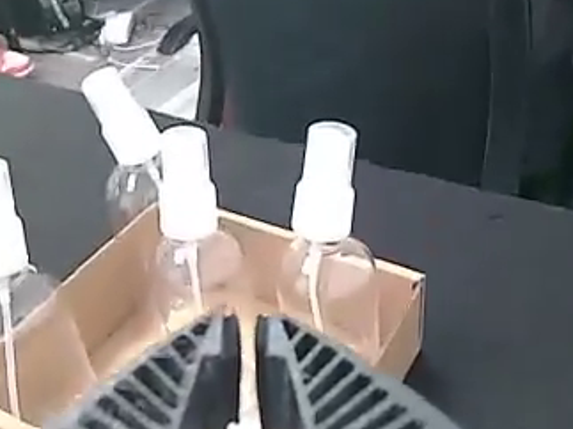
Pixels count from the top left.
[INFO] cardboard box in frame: Y
